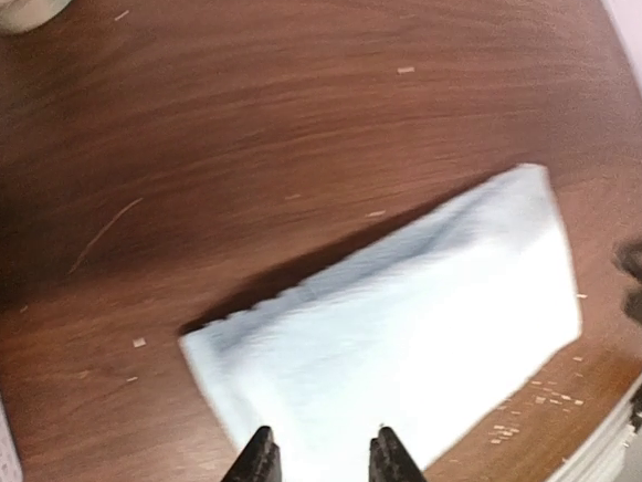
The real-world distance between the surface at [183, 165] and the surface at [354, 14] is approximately 16.4 cm.
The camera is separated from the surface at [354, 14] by 23.7 cm.
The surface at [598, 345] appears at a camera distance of 31.7 cm.
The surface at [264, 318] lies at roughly 19.2 cm from the camera.
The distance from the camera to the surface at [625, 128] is 37.2 cm.
